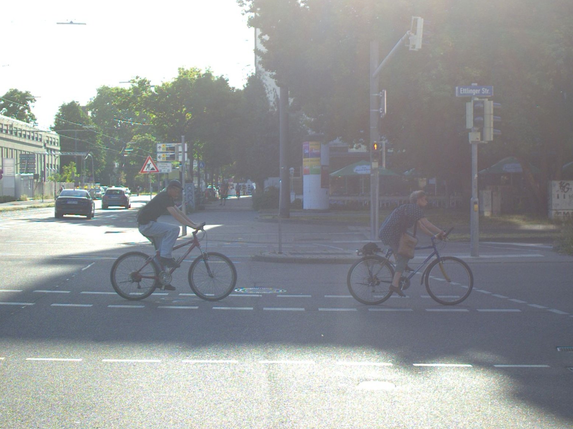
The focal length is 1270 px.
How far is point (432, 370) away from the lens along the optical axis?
11.3 m

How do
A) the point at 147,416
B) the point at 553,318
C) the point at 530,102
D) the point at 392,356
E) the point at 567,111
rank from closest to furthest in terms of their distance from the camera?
1. the point at 147,416
2. the point at 392,356
3. the point at 553,318
4. the point at 530,102
5. the point at 567,111

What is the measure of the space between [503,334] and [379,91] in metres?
34.0

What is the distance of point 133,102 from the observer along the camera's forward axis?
78745 mm

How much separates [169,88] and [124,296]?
201 feet

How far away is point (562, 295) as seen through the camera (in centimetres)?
1859

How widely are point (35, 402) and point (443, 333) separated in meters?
6.09

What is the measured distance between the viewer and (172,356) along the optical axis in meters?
11.8

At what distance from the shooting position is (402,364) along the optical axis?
37.9 feet

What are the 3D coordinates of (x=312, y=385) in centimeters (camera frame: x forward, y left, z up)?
(1022, -21, -137)

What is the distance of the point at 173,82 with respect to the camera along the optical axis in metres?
77.6

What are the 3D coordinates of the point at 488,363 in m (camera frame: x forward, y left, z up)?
(11.77, -1.87, -1.38)

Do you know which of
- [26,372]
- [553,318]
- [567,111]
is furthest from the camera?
[567,111]

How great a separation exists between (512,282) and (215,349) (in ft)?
30.2

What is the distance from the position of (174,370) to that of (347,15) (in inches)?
1420

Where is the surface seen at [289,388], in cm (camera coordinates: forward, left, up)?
(1010, -2, -138)

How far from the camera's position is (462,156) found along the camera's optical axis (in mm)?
51082

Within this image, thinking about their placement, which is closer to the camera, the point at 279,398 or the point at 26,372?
the point at 279,398

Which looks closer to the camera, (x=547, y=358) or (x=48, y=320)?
(x=547, y=358)

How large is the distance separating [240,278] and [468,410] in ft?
39.5

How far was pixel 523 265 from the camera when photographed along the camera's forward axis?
23.5m

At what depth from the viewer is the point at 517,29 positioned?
4206cm

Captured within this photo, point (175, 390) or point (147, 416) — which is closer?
point (147, 416)
